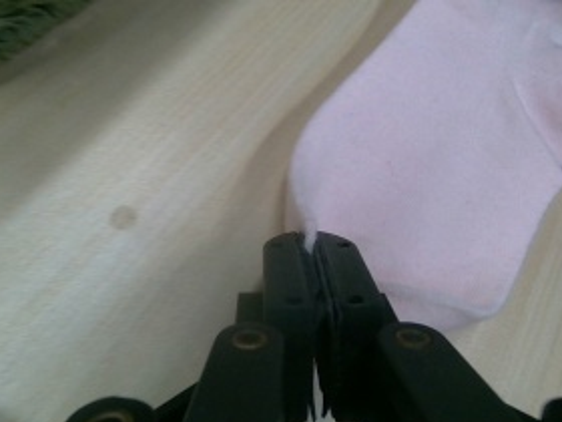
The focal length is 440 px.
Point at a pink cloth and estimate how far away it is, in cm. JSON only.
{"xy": [476, 105], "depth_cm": 15.5}
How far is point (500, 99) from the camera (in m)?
0.16
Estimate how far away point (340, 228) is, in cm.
11.1
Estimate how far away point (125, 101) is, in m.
0.12
